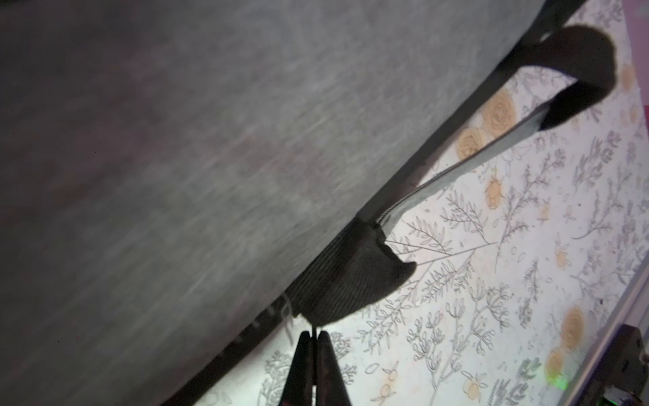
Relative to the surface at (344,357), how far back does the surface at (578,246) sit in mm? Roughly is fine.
~86 millimetres.
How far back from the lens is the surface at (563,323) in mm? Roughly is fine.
~202 millimetres.
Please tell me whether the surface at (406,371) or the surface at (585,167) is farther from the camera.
The surface at (585,167).
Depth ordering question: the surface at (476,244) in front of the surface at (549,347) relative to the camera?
Yes.
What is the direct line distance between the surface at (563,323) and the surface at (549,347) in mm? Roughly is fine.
~27 millimetres.
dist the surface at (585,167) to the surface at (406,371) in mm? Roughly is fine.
~244 millimetres.
